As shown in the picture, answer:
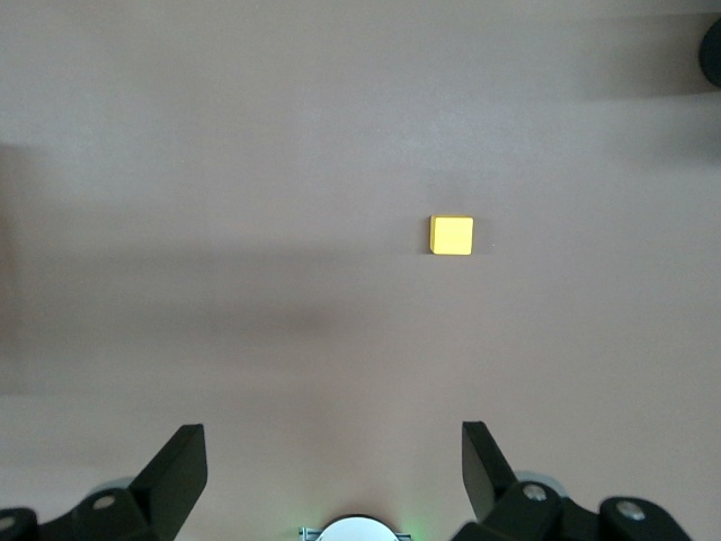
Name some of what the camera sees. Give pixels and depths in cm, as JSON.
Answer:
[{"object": "block", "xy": [452, 237], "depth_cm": 58.1}]

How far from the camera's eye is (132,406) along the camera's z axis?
2.281 ft

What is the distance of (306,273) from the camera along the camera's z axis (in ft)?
2.11

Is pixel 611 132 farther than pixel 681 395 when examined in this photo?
No

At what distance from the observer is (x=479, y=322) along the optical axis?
0.65 metres

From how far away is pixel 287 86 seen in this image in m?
0.59

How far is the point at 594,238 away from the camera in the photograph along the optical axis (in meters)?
0.62

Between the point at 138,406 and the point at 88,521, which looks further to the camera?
the point at 138,406

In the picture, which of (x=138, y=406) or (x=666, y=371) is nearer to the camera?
(x=666, y=371)

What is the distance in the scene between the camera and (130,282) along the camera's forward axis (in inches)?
25.81

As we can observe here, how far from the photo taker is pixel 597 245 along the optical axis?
62.0 cm

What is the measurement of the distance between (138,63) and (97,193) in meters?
0.19

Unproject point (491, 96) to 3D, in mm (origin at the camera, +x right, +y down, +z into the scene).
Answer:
(173, -238, 587)

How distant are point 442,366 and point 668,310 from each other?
1.119 feet

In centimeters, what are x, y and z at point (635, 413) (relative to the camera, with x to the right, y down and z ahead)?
(42.1, 21.7, 66.7)

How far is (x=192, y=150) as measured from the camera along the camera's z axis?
2.016 ft

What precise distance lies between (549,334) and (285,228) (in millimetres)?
420

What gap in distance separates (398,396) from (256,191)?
1.229ft
